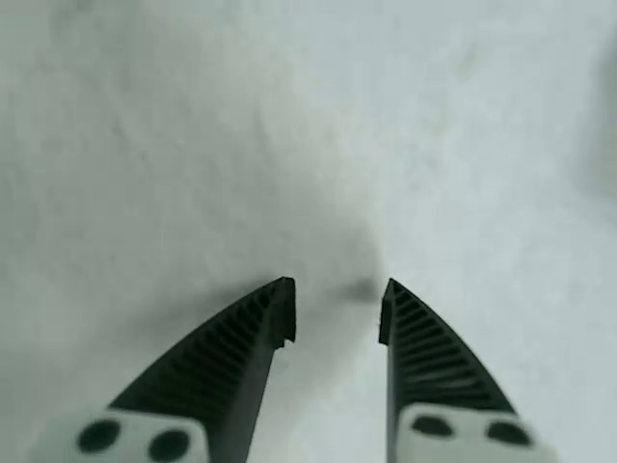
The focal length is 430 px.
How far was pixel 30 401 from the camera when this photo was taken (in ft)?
0.403

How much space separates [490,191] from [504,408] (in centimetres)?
7.0

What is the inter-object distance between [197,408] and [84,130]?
0.265ft

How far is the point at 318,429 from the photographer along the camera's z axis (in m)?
0.133

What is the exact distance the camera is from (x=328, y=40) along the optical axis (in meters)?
0.122

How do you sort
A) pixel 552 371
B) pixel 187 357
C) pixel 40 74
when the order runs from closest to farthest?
pixel 187 357 → pixel 40 74 → pixel 552 371

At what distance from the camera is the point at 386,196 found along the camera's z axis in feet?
0.420

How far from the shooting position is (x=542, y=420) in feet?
0.461

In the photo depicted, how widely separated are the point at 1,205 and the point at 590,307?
176mm

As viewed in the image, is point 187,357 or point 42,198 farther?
point 42,198

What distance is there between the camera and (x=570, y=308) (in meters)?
0.138

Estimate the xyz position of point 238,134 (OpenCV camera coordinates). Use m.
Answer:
(-0.022, -0.027, 0.122)

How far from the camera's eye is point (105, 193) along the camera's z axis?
12.0cm

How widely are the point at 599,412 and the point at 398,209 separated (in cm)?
9.6

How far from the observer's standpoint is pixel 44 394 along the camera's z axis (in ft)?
0.404

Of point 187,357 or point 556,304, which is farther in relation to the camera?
point 556,304

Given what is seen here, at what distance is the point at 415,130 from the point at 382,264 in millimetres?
41

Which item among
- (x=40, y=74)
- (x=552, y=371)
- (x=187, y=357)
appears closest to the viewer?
(x=187, y=357)

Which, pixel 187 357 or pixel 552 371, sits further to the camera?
pixel 552 371

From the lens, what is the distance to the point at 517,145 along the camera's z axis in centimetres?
13.1

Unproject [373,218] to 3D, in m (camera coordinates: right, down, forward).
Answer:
(0.016, -0.004, 0.128)

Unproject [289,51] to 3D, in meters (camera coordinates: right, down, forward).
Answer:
(-0.008, -0.050, 0.121)

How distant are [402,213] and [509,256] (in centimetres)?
3.6
